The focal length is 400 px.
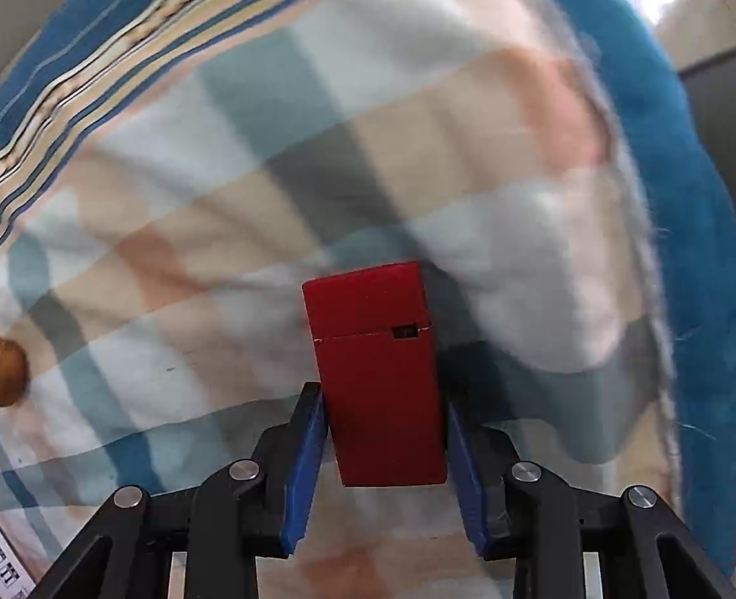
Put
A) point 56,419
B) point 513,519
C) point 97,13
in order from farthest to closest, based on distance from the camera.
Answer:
point 56,419, point 97,13, point 513,519

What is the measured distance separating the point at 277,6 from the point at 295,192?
0.174 ft

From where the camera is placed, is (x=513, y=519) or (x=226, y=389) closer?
(x=513, y=519)

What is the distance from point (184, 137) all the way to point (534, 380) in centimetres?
11.9

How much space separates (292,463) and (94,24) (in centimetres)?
16.0

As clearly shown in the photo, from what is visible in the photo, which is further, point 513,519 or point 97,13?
point 97,13

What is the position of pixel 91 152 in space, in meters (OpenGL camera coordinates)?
(-0.092, 0.047, -0.100)

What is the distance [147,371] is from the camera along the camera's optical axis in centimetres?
11.8

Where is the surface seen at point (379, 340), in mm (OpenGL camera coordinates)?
(3, -10, -95)

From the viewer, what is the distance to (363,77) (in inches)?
3.35

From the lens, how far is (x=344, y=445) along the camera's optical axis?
103mm

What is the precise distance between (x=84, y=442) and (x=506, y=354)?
169 millimetres

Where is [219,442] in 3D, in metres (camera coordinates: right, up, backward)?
(-0.051, -0.048, -0.122)

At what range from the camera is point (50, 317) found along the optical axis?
0.118m

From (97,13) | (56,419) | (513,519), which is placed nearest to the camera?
(513,519)

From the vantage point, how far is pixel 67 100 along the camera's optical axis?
10.0 centimetres

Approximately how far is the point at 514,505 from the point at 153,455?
127 mm

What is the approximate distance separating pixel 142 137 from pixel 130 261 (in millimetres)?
39

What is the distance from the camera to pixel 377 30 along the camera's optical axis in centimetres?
8.0

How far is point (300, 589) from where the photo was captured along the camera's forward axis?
0.129 m

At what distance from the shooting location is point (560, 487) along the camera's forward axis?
6.3 cm

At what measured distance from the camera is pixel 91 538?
4.8 cm

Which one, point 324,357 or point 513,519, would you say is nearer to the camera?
point 513,519
